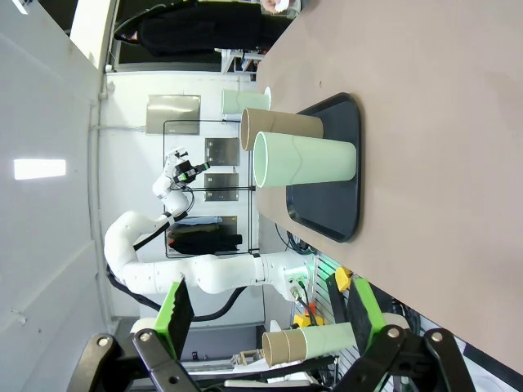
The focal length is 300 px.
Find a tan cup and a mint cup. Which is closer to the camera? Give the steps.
Tan cup: at (257, 120), depth ≈ 53.9 cm
Mint cup: at (288, 159), depth ≈ 42.4 cm
Comparison: 42.4 < 53.9
Answer: mint cup
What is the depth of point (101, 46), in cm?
332.7
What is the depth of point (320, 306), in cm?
92.8
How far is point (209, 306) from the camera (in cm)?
429.8
